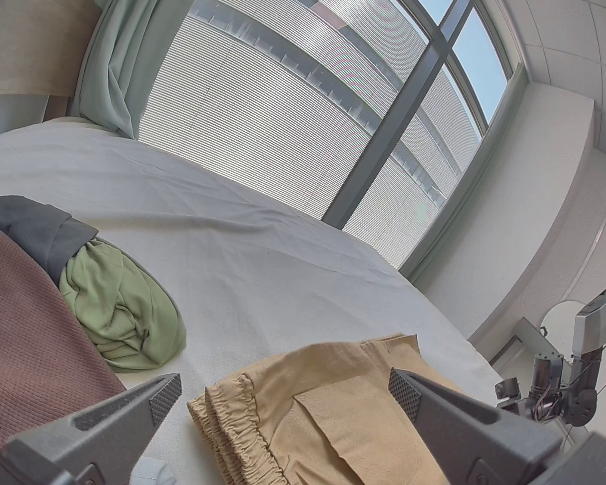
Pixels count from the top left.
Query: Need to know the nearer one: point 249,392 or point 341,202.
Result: point 249,392
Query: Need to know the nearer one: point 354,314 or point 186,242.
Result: point 186,242
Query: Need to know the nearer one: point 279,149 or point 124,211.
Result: point 124,211
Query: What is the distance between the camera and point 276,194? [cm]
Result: 133.0
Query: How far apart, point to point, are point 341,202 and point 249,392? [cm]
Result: 147.2
